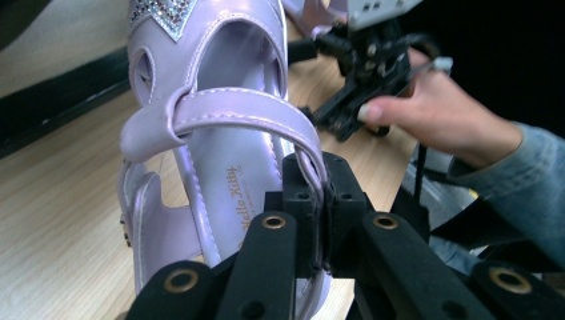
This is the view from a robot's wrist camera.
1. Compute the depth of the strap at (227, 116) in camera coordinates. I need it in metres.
Maybe 0.071 metres.
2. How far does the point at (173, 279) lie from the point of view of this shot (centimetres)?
5.7 centimetres.
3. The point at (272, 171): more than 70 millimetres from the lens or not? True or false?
true
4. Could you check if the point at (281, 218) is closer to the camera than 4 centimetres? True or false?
false
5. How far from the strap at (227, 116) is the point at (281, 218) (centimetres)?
That's roughly 2.9 centimetres.
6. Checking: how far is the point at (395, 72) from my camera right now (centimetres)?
The depth is 24.9 centimetres.
